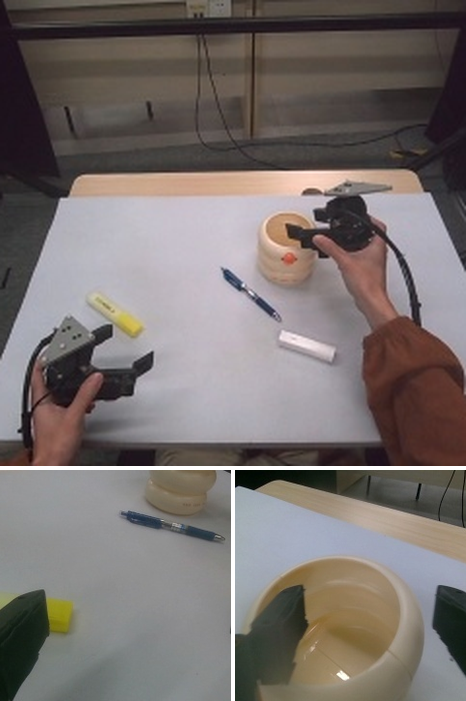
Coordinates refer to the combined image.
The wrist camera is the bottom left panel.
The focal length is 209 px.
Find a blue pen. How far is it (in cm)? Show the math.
Position in the image: (170, 524)
Edge pixels: (120, 514), (224, 540)
Size in the image = sqrt((224 - 120)^2 + (540 - 514)^2) = 107 px
True size: about 14.6 cm
Depth = focal length * true size / size in the image = 209 * 14.6 / 107 = 28.5 cm
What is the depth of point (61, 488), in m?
0.327
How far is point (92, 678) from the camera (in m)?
0.133
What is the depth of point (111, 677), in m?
0.136
